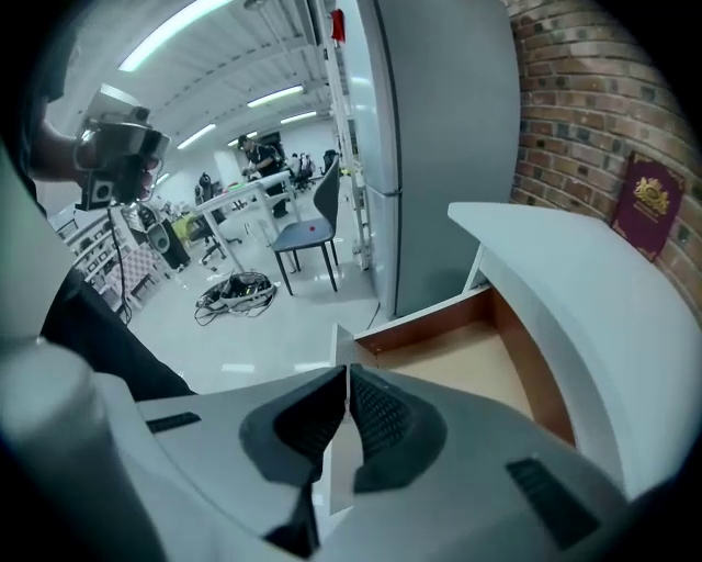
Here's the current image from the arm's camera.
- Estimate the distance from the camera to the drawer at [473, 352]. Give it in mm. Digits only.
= 260
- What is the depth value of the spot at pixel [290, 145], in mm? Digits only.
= 3699
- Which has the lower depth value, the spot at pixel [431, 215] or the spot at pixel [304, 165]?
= spot at pixel [431, 215]
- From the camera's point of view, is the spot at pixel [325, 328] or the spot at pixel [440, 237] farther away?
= spot at pixel [325, 328]
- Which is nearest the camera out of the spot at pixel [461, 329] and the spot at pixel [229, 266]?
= spot at pixel [461, 329]
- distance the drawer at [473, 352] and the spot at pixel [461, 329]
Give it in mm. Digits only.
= 55
